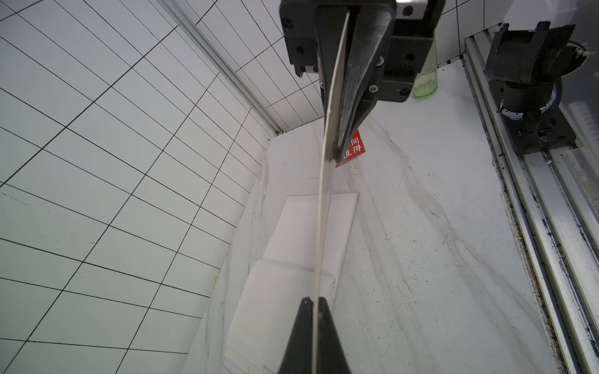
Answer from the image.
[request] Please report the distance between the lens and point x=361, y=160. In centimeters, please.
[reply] 53.7 cm
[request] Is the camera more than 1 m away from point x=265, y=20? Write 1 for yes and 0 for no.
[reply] 0
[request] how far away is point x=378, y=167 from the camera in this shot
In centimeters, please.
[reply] 49.8 cm
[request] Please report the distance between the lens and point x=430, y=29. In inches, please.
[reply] 5.4 in
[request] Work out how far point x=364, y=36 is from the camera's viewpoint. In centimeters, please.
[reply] 11.3 cm
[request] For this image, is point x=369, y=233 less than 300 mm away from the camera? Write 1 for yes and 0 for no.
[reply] 0
